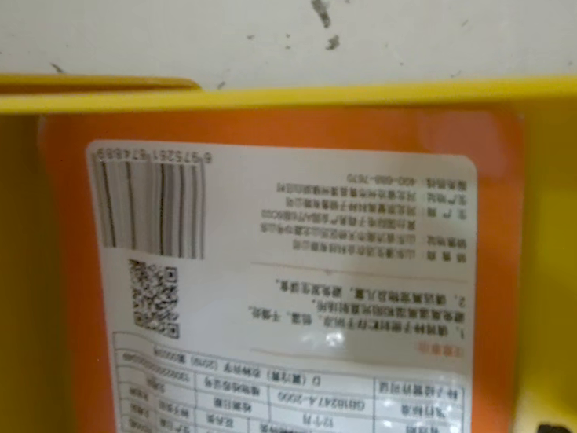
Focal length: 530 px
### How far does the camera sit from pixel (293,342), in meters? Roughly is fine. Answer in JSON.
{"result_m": 0.12}

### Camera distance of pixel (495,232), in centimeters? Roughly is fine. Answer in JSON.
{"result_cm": 10}

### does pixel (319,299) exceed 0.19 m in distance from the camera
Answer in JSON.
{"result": false}

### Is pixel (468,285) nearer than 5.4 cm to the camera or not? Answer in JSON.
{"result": false}

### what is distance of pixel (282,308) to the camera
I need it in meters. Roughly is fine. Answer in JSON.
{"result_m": 0.12}

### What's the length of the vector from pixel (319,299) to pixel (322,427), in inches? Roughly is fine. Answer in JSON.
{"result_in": 1}

